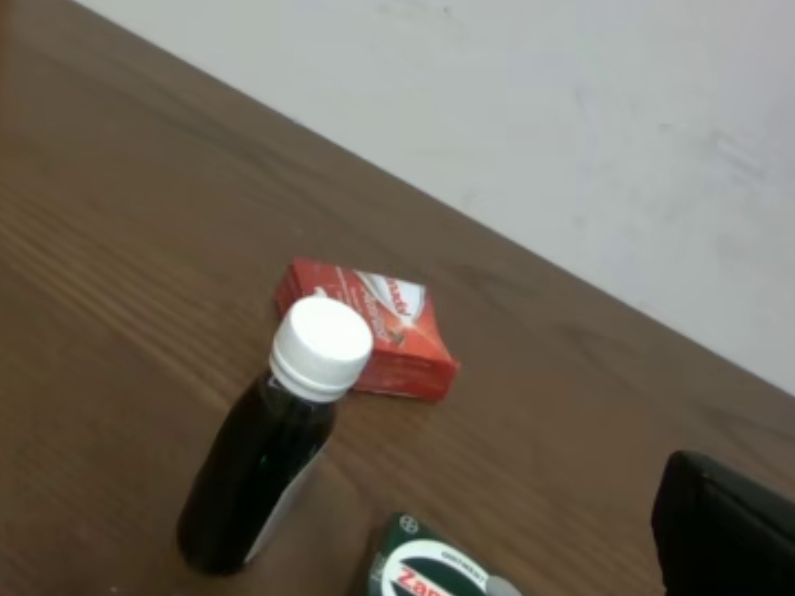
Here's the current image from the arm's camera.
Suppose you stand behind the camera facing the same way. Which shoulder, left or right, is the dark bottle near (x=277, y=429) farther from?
Right
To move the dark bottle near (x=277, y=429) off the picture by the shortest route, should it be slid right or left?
Left
